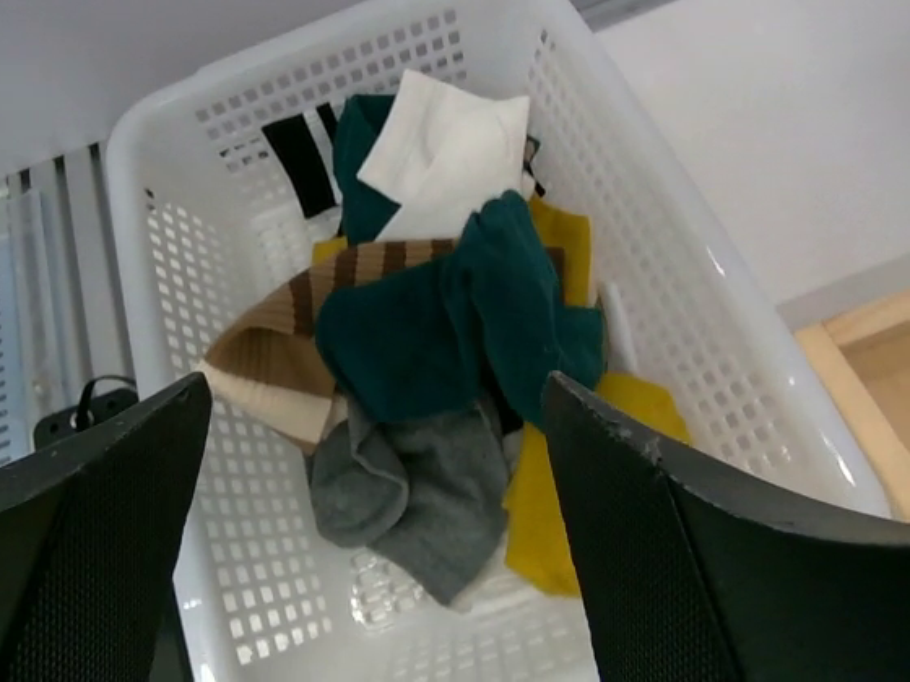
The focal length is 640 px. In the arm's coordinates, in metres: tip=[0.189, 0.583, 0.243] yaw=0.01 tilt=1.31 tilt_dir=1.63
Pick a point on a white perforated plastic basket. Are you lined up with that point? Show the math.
White perforated plastic basket: pixel (342, 18)
Spot straight below the gripper: (440, 495)
Error right in the image ≈ -0.042 m
Error up in the image ≈ 0.247 m
Image right, in the arm's axes = (cos(yaw), sin(yaw)) = (cos(0.01), sin(0.01)) = (1.000, 0.010)
Image up, in the arm's axes = (-sin(yaw), cos(yaw)) = (-0.010, 1.000)
Move = error right × image right + error up × image up = -0.042 × (1.000, 0.010) + 0.247 × (-0.010, 1.000) = (-0.044, 0.247) m
Goal = tip + move = (0.189, 0.583) + (-0.044, 0.247) = (0.145, 0.830) m
Length of the move = √((-0.044)² + 0.247²) = 0.251 m
Lined up (within 0.02 m)? 0.251 ≥ 0.02, so no
